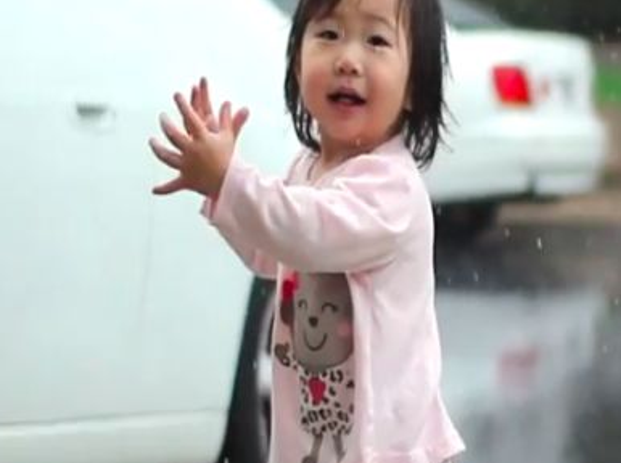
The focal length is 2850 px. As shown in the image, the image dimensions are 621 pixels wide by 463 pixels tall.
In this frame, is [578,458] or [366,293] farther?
[578,458]

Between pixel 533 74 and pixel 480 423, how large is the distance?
639 centimetres

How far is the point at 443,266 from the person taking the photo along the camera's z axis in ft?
46.4

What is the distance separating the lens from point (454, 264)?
46.7 feet

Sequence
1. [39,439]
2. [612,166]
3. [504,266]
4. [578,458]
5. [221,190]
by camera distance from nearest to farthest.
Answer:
[221,190]
[39,439]
[578,458]
[504,266]
[612,166]

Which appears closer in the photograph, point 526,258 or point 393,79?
point 393,79

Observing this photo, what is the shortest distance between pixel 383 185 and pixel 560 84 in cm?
1156

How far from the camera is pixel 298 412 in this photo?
374 centimetres

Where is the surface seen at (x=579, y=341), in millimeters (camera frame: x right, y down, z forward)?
(1021, 418, 10809)

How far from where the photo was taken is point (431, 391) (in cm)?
372

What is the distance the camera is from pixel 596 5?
26.9 m

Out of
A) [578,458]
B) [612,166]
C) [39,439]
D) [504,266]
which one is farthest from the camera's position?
[612,166]

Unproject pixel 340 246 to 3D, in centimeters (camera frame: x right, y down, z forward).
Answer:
(4, 2, 358)

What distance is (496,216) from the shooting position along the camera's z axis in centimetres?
1583

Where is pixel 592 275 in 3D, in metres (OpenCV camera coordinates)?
(1.37, 0.21, 13.80)

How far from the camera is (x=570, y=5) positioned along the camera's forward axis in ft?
88.6

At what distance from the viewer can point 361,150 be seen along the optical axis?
374 centimetres

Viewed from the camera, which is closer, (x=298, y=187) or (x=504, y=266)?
(x=298, y=187)

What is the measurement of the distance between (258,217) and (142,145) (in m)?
2.02

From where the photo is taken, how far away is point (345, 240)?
3.59 meters

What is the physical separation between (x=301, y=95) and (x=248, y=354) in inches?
85.2

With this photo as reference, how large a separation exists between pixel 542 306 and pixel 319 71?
28.0 feet

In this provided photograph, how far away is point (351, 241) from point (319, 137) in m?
0.29
